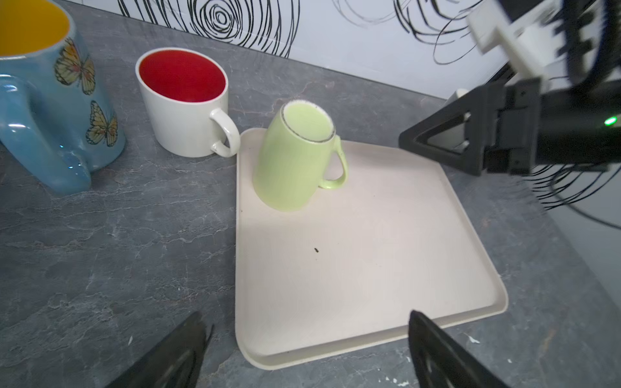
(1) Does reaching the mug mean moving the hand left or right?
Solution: left
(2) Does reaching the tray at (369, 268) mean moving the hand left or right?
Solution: right
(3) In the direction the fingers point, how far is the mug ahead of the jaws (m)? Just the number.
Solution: 0.143
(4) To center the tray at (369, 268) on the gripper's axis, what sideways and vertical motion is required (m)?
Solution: right 0.078, down 0.114
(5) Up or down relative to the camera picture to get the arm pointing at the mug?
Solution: up
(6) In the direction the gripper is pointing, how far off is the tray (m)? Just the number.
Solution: 0.146
